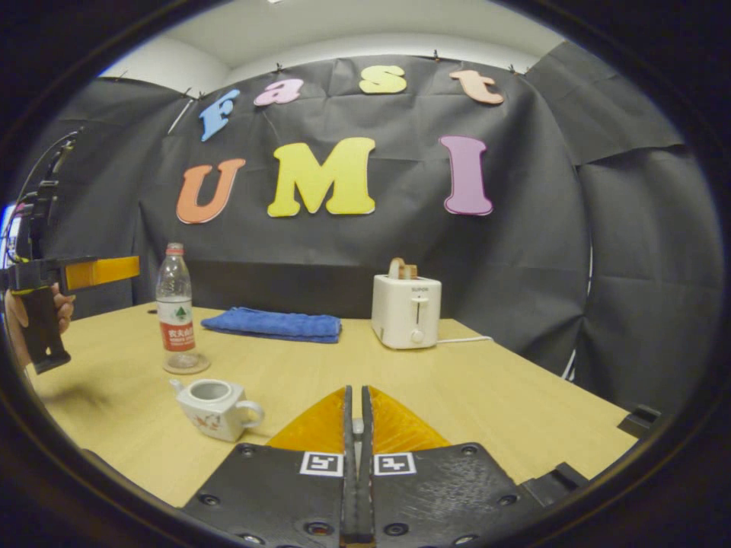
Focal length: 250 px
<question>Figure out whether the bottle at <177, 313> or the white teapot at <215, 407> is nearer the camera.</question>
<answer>the white teapot</answer>
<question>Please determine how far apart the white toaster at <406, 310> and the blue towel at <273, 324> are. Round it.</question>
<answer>0.32 m</answer>
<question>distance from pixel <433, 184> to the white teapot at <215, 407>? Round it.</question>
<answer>0.81 m</answer>
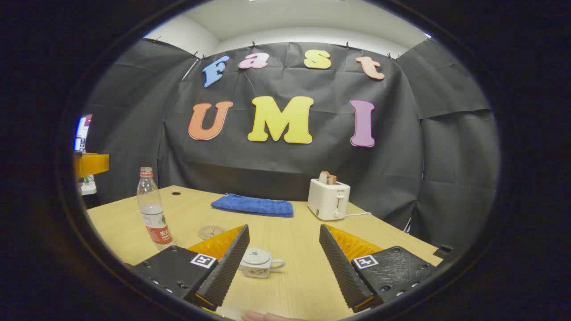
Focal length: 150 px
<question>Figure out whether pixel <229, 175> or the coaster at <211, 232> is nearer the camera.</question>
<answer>the coaster at <211, 232></answer>
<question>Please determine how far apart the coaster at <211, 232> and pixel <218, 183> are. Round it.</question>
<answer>0.53 m</answer>
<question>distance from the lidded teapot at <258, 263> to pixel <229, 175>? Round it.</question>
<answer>0.73 m</answer>
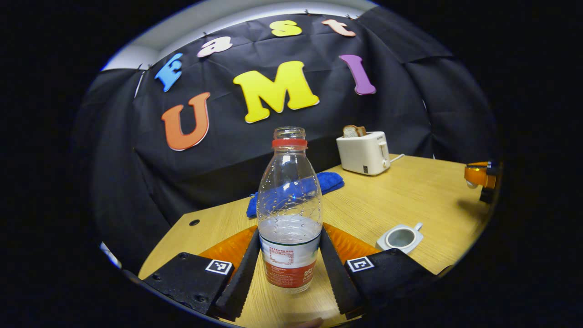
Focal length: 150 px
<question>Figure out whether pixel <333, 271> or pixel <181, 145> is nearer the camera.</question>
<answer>pixel <333, 271></answer>
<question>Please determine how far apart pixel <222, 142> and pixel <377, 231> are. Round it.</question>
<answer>0.64 m</answer>
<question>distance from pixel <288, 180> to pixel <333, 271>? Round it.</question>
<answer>0.08 m</answer>
